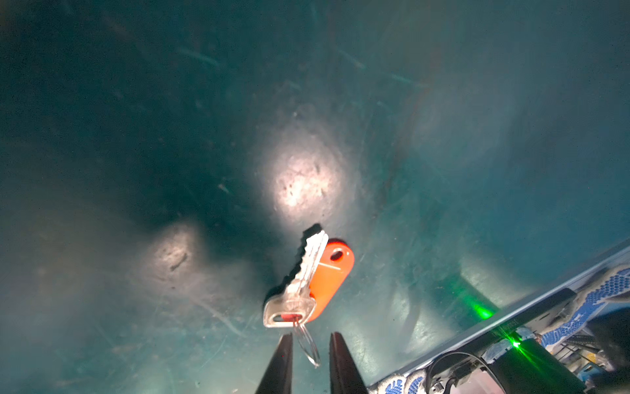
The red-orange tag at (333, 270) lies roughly 3.2cm from the fingertips.
